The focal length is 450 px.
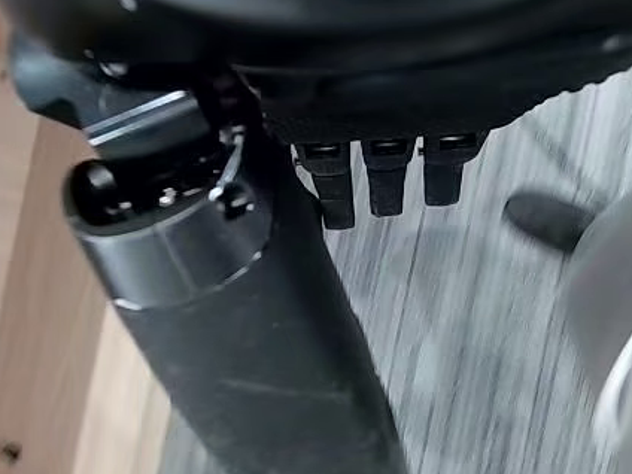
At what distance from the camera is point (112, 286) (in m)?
0.067

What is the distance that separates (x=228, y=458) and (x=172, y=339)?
0.028 m

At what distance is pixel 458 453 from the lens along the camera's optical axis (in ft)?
1.874

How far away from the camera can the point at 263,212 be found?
0.221 feet

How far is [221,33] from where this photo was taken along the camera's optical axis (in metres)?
0.050

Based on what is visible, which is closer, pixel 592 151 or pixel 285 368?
pixel 285 368

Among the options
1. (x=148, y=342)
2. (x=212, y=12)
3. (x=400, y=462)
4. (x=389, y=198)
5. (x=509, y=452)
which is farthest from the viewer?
(x=509, y=452)

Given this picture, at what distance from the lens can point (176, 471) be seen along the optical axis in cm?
69.7

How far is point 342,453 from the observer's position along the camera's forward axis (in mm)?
85

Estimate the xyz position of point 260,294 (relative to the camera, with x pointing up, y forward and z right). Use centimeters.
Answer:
(-0.9, 6.9, -0.9)

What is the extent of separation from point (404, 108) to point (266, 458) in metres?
0.065

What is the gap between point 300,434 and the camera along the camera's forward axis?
81 mm

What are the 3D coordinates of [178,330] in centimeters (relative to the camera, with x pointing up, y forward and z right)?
(-1.4, 6.9, -2.1)

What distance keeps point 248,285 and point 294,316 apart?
0.010m

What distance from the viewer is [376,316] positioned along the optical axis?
2.061 feet

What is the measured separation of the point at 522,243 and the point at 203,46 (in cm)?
59.4

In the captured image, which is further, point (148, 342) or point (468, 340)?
point (468, 340)

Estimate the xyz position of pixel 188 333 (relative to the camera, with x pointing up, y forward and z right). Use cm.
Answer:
(-1.5, 6.9, -1.9)

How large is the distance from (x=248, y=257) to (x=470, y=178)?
59.0 centimetres

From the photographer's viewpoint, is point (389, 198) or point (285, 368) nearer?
point (285, 368)

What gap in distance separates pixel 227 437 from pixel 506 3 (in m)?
0.076

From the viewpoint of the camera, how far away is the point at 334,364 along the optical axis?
0.079 m

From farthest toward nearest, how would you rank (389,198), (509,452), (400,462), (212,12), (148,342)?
(509,452)
(389,198)
(400,462)
(148,342)
(212,12)
